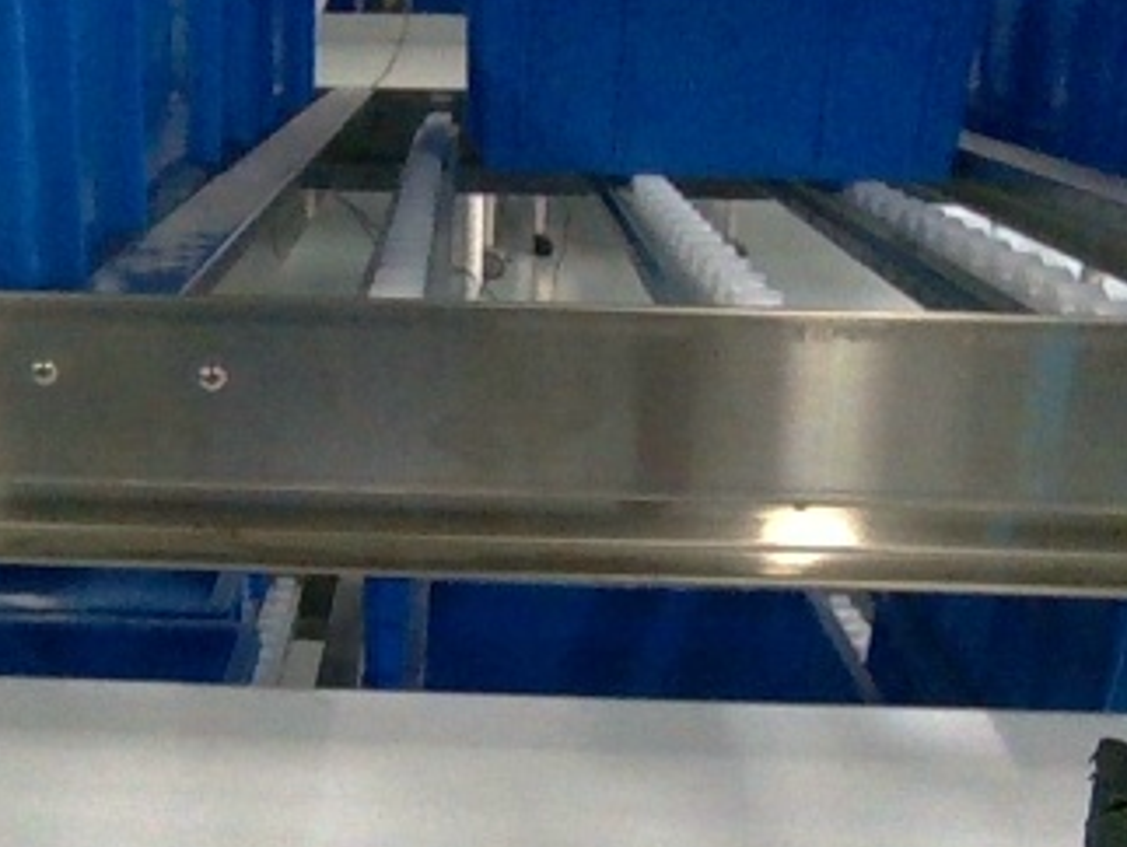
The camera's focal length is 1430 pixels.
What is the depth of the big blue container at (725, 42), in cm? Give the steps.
Physical span ≈ 31.7 cm
Edge pixels: (471, 38), (975, 47)
Span in pixels = √((975 − 471)² + (47 − 38)²) = 504 px
Distance from the camera = focal length × physical span ÷ span in pixels = 1430 × 31.7 ÷ 504 = 89.9 cm
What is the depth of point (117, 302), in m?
0.458
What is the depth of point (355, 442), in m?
0.477
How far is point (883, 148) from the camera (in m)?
0.918
